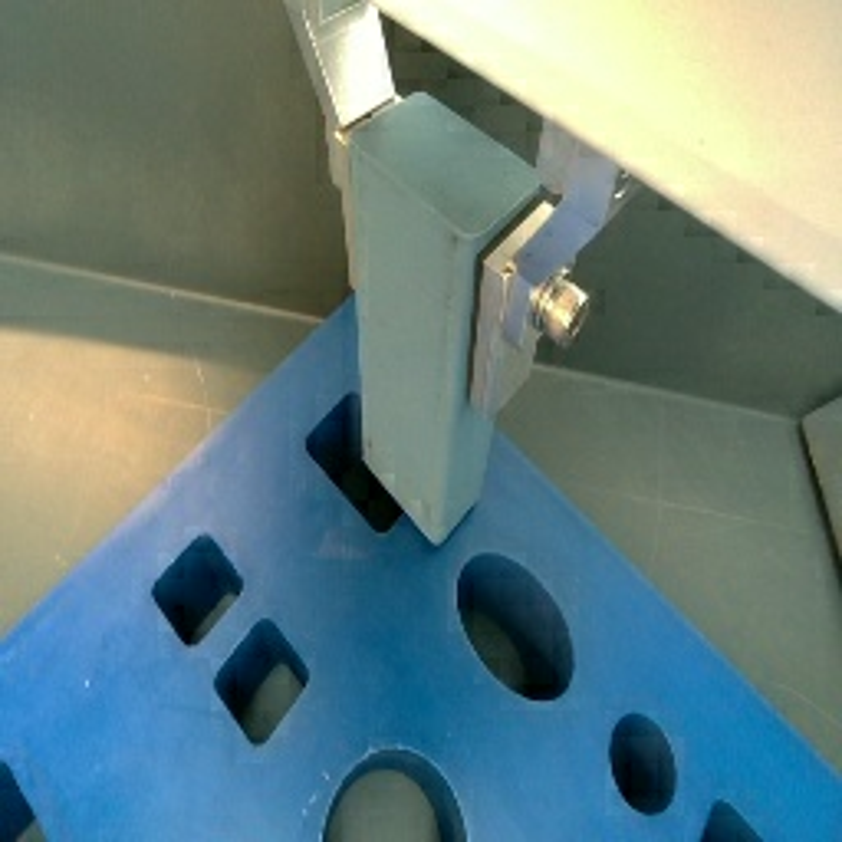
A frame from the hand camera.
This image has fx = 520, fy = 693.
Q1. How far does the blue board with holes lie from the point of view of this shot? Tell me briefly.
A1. Looks like 17.8 cm.

